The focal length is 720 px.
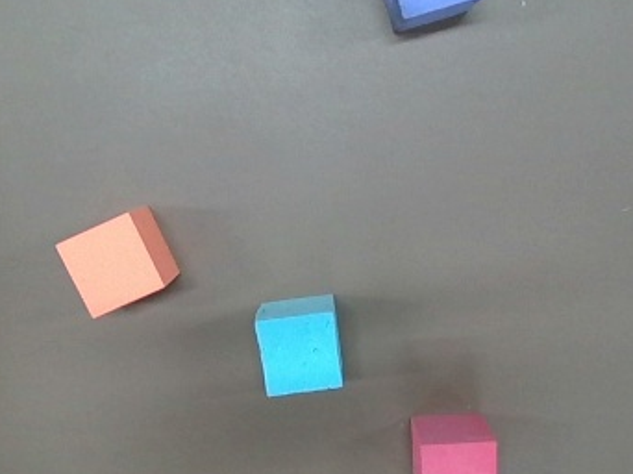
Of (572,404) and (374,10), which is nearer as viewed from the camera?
(374,10)

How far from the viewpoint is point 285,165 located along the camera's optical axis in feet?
1.86

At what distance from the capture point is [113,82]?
558 millimetres

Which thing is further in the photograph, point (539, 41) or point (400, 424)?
point (400, 424)

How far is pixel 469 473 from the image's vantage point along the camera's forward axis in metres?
0.54

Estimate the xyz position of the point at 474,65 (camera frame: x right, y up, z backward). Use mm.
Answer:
(121, 130, -557)

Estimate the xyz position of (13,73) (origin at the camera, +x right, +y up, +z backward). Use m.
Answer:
(-0.232, 0.125, -0.557)

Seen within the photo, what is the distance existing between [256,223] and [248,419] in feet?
0.55

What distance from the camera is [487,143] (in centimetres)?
56.5

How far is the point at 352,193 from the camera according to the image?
57.1 cm

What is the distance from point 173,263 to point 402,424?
0.765 ft

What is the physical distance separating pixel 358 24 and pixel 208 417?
0.34 m

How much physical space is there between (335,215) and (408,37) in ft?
0.48

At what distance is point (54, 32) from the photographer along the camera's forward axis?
0.55 metres

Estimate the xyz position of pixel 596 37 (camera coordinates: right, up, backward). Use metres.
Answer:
(0.213, 0.151, -0.554)

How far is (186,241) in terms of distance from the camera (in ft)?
1.89

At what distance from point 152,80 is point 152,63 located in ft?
0.04

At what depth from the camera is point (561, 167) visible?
0.57 metres

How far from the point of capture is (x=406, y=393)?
594 mm

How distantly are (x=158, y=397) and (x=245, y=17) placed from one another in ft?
1.02

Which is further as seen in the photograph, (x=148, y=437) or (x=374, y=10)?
(x=148, y=437)
